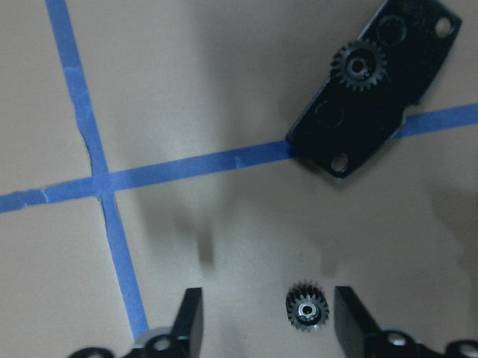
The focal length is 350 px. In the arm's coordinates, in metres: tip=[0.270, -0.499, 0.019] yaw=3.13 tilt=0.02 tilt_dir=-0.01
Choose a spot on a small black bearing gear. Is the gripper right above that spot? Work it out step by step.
Small black bearing gear: at (308, 307)
Going straight down, the gripper lands at: (265, 283)
Gap right in the image ≈ 0.022 m
Gap up in the image ≈ -0.012 m
Image right, in the arm's axes = (cos(yaw), sin(yaw)) = (cos(3.13), sin(3.13)) = (-1.000, 0.012)
Image up, in the arm's axes = (-sin(yaw), cos(yaw)) = (-0.012, -1.000)
Move = gap right * image right + gap up * image up = 0.022 * (-1.000, 0.012) + (-0.012) * (-0.012, -1.000) = (-0.022, 0.012) m
Goal = tip + move = (0.270, -0.499) + (-0.022, 0.012) = (0.248, -0.487) m
Distance to move = sqrt((-0.022)^2 + 0.012^2) = 0.025 m
Lined up (within 0.02 m)? 0.025 >= 0.02, so no
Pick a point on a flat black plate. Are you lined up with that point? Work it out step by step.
Flat black plate: at (398, 83)
Going straight down, the gripper lands at: (265, 283)
Gap right in the image ≈ 0.060 m
Gap up in the image ≈ 0.100 m
Image right, in the arm's axes = (cos(yaw), sin(yaw)) = (cos(3.13), sin(3.13)) = (-1.000, 0.012)
Image up, in the arm's axes = (-sin(yaw), cos(yaw)) = (-0.012, -1.000)
Move = gap right * image right + gap up * image up = 0.060 * (-1.000, 0.012) + 0.100 * (-0.012, -1.000) = (-0.061, -0.099) m
Goal = tip + move = (0.270, -0.499) + (-0.061, -0.099) = (0.209, -0.598) m
Distance to move = sqrt((-0.061)^2 + (-0.099)^2) = 0.116 m
Lined up (within 0.02 m)? 0.116 >= 0.02, so no
